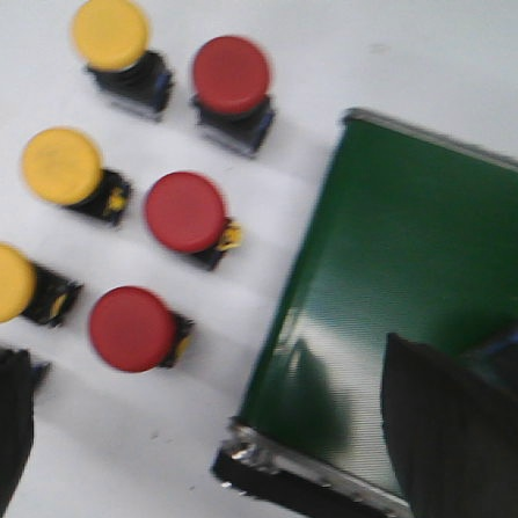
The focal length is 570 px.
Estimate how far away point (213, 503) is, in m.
0.306
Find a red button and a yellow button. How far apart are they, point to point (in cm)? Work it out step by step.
Red button: at (231, 66), depth ≈ 26.2 cm
Yellow button: at (109, 28), depth ≈ 27.0 cm
Gap in the image plane ≈ 6.1 cm
Depth gap = 27.0 - 26.2 = 0.8 cm
Straight-line distance = sqrt(gap in the image plane^2 + depth gap^2) = sqrt(6.1^2 + 0.8^2) = 6.2 cm
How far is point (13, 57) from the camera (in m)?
0.355
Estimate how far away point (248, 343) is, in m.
0.316
